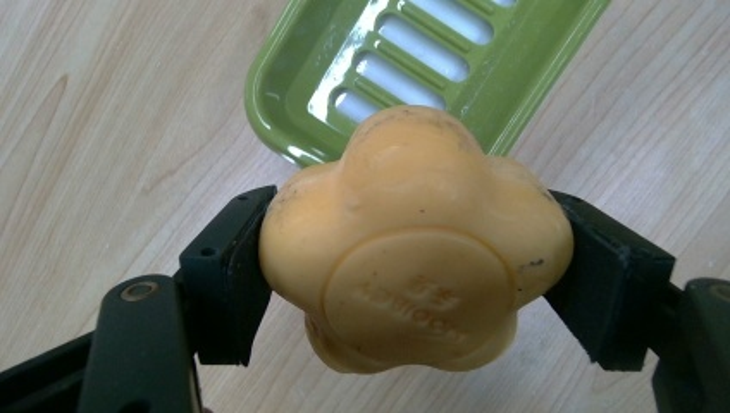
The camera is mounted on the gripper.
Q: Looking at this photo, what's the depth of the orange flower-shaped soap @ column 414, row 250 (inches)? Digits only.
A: 2.2
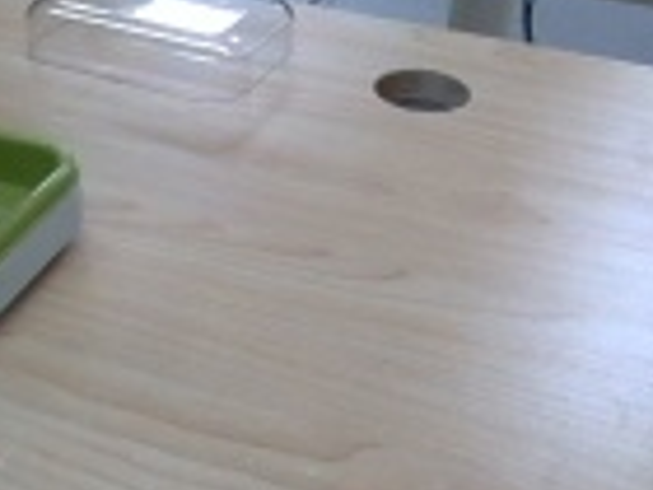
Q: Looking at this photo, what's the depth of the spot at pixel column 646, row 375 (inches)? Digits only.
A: 14.2
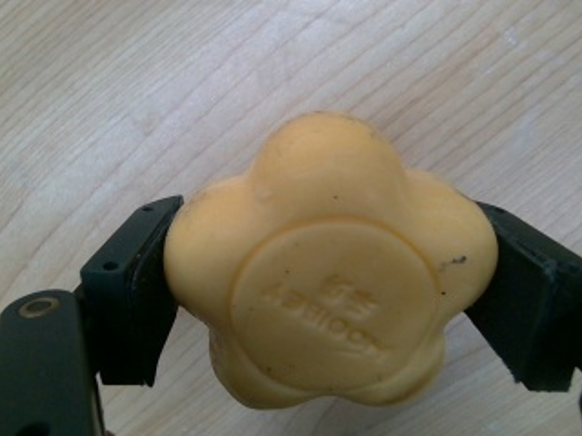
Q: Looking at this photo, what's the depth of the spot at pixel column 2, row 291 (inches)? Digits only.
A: 5.2
